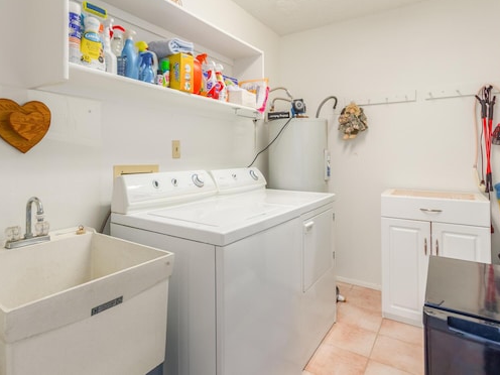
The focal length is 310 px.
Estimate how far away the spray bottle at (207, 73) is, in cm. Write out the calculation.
Edges: (205, 53), (209, 97)
True size: about 25.8 cm
Size in pixels = sqrt((209 - 205)^2 + (97 - 53)^2) = 44 px
Distance = focal length * true size / size in pixels = 310 * 25.8 / 44 = 181.8 cm
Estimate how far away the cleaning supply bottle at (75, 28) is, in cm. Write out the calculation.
Edges: (75, 2), (75, 63)
True size: about 22.5 cm
Size in pixels = 63 - 2 = 61 px
Distance = focal length * true size / size in pixels = 310 * 22.5 / 61 = 114.3 cm
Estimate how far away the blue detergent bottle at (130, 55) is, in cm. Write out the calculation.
Edges: (128, 30), (129, 77)
True size: about 21.0 cm
Size in pixels = sqrt((129 - 128)^2 + (77 - 30)^2) = 47 px
Distance = focal length * true size / size in pixels = 310 * 21.0 / 47 = 138.5 cm
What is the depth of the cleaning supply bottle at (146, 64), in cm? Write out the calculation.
Edges: (146, 43), (148, 83)
True size: about 18.9 cm
Size in pixels = sqrt((148 - 146)^2 + (83 - 43)^2) = 40 px
Distance = focal length * true size / size in pixels = 310 * 18.9 / 40 = 146.5 cm
